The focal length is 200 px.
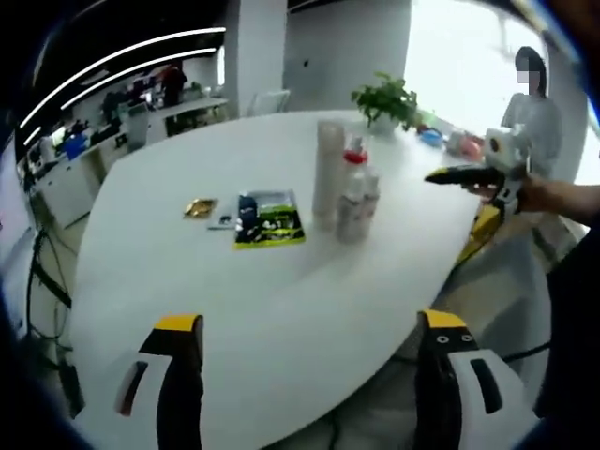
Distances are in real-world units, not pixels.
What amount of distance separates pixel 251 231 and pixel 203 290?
0.134 metres

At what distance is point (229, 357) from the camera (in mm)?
185

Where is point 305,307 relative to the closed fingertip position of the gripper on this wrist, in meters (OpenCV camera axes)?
(0.003, 0.059, 0.122)

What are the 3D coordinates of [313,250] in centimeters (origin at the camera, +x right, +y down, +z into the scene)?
(1.4, 4.3, 32.0)

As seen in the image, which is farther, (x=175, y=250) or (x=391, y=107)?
(x=391, y=107)

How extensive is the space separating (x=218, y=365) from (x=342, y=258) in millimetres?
239

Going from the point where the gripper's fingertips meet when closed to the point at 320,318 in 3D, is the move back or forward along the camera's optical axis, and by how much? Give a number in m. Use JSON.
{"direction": "forward", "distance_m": 0.111}

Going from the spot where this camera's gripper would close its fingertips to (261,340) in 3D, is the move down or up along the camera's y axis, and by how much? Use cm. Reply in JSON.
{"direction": "down", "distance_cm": 9.0}

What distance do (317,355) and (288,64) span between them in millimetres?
4064

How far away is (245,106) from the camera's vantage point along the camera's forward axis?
7.957 ft

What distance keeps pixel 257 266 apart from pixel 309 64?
3537 mm

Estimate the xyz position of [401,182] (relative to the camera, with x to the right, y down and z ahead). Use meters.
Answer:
(0.282, -0.122, 0.523)

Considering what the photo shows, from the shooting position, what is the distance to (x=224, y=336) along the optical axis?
0.206 metres

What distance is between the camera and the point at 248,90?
7.532ft

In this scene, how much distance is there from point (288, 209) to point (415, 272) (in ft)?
0.869

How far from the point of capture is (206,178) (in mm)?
477

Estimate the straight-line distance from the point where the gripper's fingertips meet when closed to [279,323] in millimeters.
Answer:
130

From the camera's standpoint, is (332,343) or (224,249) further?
(224,249)

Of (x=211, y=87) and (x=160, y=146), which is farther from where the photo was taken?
(x=211, y=87)

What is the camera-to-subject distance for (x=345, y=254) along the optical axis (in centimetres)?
31.8

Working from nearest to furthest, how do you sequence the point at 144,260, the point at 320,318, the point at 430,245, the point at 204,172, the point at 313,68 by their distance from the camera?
1. the point at 320,318
2. the point at 144,260
3. the point at 430,245
4. the point at 204,172
5. the point at 313,68

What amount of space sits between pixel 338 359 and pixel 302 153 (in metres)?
0.575

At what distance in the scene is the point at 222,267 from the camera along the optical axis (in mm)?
283

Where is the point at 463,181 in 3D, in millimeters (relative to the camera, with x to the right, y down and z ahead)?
(254, -68, 238)

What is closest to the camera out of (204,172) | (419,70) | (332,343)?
(332,343)

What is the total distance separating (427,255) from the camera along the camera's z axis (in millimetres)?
321

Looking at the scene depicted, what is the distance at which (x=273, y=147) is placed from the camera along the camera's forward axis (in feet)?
2.106
